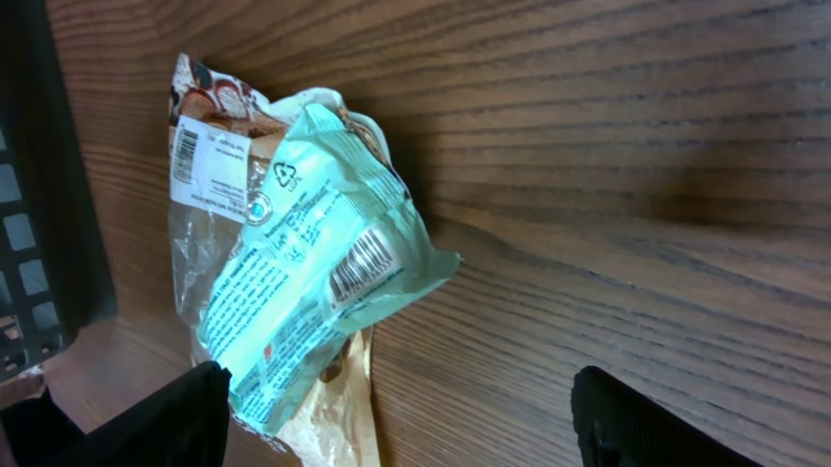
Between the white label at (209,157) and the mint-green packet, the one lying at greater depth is the white label.
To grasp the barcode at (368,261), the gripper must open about 1.2 cm.
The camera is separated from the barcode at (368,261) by 13.8 cm.
